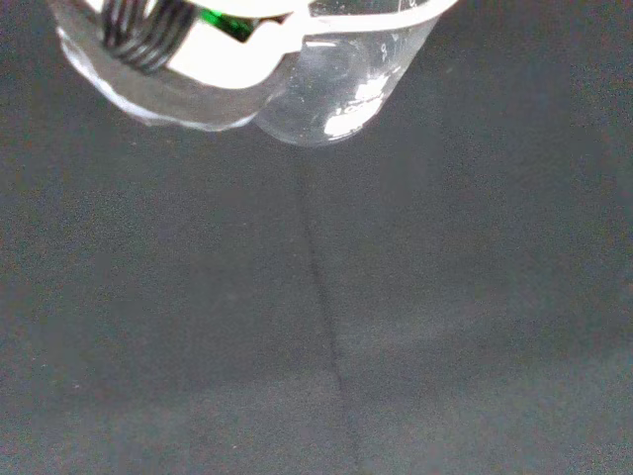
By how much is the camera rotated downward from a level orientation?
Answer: 69 degrees.
